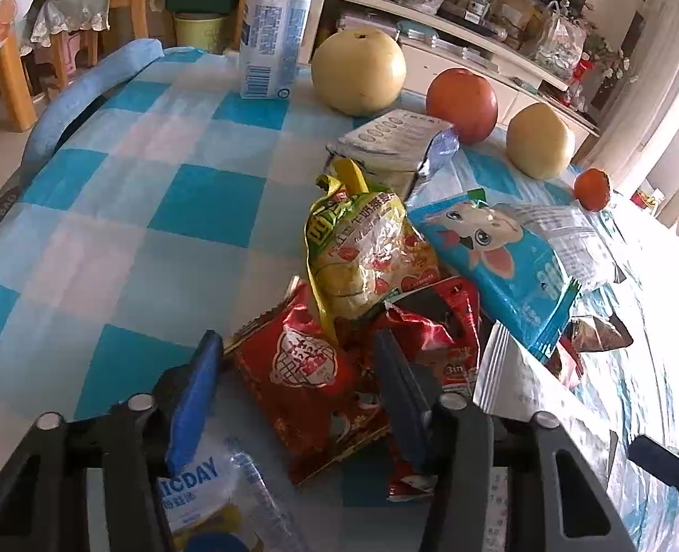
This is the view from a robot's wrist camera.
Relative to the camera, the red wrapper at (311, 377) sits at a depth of 11 cm.
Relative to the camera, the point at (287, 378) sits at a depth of 11 cm.
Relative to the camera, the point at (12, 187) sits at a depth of 17 cm.
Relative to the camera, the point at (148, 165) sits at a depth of 18 cm.
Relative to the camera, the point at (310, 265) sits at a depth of 14 cm.
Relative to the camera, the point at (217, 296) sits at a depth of 14 cm.
